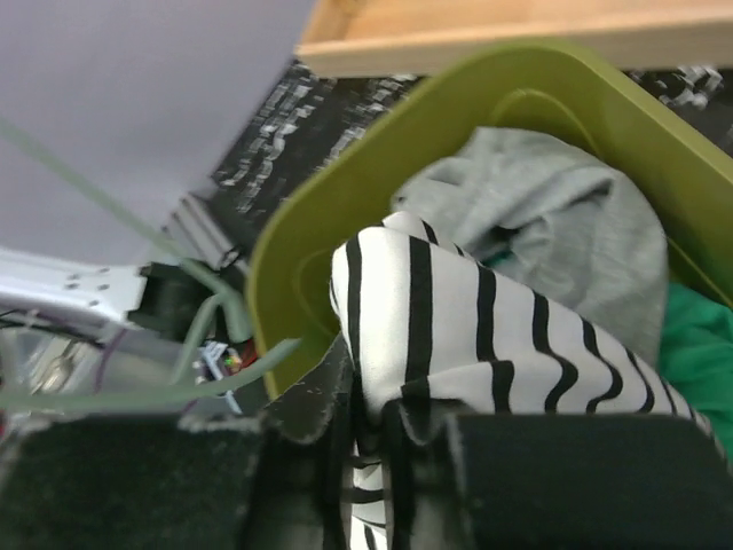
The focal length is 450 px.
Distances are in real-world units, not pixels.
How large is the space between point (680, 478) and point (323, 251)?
0.370m

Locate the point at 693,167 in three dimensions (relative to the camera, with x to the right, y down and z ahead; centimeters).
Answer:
(14.9, -5.2, 20.5)

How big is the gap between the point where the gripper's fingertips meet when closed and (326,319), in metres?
0.250

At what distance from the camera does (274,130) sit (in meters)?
0.674

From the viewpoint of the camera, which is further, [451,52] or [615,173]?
[451,52]

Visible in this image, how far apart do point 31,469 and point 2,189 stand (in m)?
0.745

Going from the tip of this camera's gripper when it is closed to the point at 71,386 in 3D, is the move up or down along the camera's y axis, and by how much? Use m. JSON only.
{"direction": "down", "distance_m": 0.168}

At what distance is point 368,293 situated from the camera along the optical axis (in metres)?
0.114

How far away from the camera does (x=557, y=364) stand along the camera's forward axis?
0.399 feet

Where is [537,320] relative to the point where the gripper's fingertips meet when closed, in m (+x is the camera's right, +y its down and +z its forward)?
(0.051, -0.007, -0.017)

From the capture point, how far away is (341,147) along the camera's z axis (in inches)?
22.90

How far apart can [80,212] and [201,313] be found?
1.196 feet

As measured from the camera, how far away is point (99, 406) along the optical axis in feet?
2.285

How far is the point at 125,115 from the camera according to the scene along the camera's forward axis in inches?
24.79

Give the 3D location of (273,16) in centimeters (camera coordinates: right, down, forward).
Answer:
(-14.8, -39.7, 67.0)

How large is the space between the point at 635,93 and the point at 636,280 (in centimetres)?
9.8

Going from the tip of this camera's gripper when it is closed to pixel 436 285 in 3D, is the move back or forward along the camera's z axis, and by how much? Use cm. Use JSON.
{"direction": "back", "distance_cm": 3.4}

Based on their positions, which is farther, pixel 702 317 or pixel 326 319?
pixel 326 319

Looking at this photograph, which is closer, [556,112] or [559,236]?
[559,236]

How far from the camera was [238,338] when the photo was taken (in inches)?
20.60

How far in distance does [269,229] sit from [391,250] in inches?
9.95

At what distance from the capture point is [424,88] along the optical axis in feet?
1.003

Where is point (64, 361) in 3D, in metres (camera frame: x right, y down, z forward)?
(-0.558, 0.148, 0.808)

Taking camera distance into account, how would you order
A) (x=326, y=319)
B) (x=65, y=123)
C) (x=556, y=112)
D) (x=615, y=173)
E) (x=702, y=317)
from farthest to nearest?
(x=65, y=123)
(x=326, y=319)
(x=556, y=112)
(x=702, y=317)
(x=615, y=173)

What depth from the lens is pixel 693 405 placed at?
251mm

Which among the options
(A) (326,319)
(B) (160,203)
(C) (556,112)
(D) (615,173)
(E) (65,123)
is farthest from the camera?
(B) (160,203)

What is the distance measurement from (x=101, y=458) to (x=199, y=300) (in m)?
0.455
